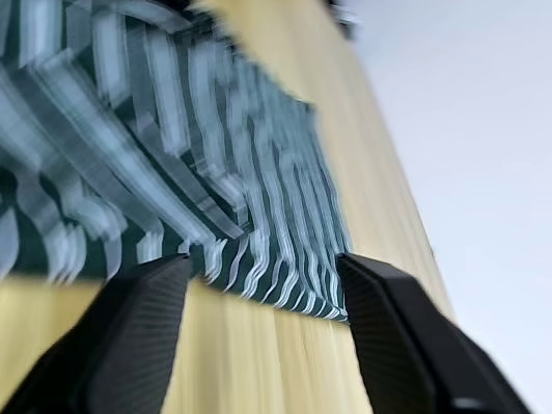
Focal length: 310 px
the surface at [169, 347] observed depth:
82 mm.
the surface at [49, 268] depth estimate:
124 mm.
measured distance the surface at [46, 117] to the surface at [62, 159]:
21 mm.
